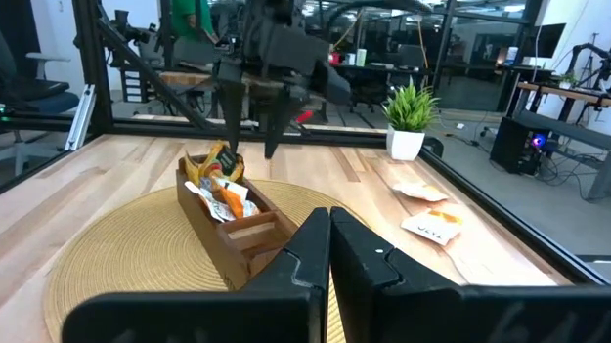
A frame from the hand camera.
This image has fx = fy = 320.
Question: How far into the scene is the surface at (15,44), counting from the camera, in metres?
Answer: 2.473 metres

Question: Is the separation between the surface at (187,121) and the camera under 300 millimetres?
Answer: nope

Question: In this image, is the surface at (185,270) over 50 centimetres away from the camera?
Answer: nope

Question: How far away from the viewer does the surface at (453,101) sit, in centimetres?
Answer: 458.4 centimetres

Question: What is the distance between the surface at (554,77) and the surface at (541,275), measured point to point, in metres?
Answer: 3.939 metres

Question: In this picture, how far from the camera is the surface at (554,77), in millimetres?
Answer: 3330 millimetres

